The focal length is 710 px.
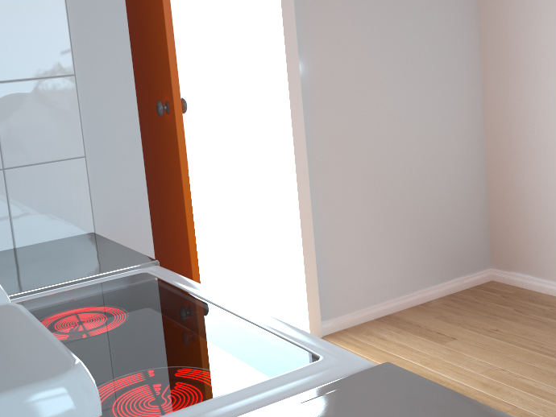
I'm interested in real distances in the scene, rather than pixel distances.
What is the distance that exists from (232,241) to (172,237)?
7785mm

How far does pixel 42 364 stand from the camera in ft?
0.67

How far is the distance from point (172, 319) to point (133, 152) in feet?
2.44

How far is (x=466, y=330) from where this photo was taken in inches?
125

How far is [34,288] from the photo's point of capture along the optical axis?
3.97ft

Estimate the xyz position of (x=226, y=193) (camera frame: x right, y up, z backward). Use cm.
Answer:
(-98, 28, -1339)

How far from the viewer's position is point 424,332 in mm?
3181

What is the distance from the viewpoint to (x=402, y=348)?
304cm

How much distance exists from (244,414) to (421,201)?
9.42 feet

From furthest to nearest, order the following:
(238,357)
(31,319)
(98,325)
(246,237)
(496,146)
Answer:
(246,237) → (496,146) → (98,325) → (238,357) → (31,319)

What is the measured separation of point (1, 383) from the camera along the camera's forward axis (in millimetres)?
194

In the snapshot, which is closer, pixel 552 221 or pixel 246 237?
pixel 552 221

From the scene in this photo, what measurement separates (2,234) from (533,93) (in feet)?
8.73

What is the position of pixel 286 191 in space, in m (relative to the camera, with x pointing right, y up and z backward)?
(0.15, 0.32, -13.09)

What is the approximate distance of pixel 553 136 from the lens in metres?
3.37

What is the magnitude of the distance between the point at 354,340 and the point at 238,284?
466 centimetres

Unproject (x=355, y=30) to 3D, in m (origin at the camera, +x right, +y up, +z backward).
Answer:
(0.34, 0.78, -3.16)

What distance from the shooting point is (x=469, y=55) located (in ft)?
11.7

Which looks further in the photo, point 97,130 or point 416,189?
point 416,189

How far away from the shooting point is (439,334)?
3153 mm

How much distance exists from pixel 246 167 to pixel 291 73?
44.7ft

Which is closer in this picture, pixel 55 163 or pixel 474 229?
pixel 55 163

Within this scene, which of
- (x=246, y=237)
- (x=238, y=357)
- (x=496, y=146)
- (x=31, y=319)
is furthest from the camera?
(x=246, y=237)
